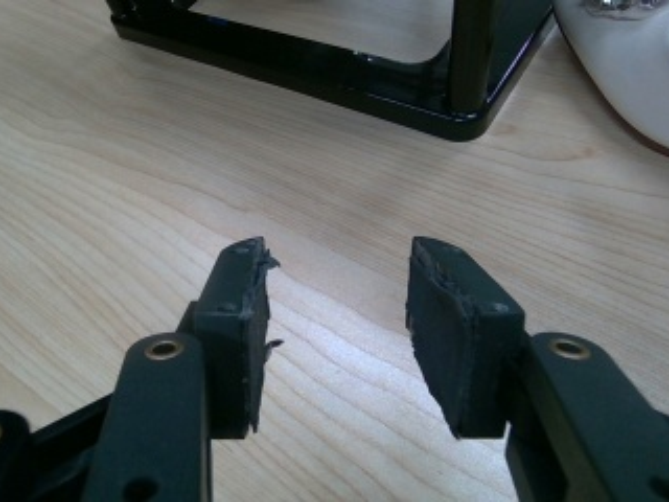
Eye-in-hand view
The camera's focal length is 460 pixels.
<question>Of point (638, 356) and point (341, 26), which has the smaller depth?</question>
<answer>point (638, 356)</answer>
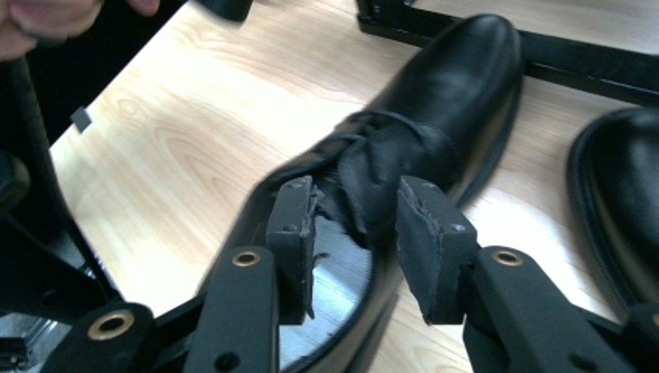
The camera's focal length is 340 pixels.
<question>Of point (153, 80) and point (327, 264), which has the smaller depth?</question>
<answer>point (327, 264)</answer>
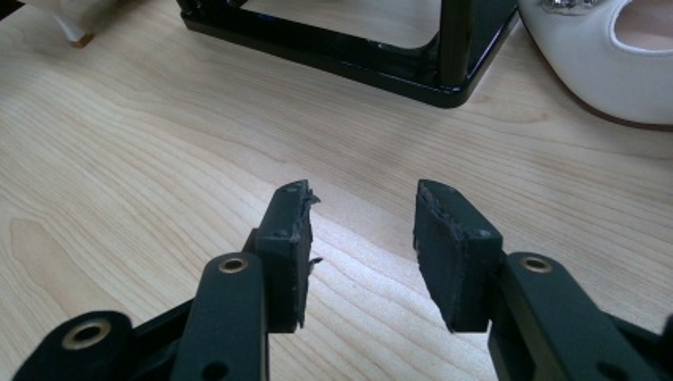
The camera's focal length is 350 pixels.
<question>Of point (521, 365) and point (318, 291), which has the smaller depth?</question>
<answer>point (521, 365)</answer>
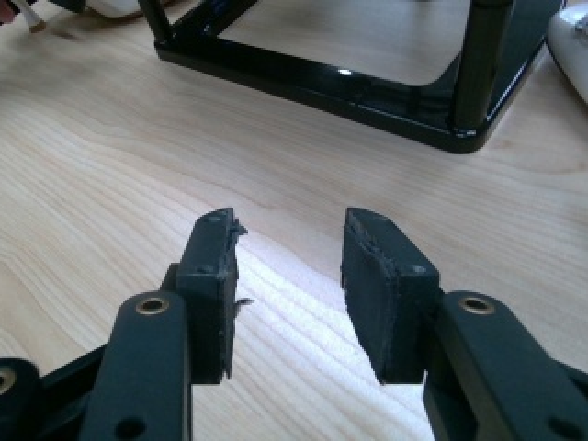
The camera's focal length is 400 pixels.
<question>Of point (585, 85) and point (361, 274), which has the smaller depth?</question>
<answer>point (361, 274)</answer>
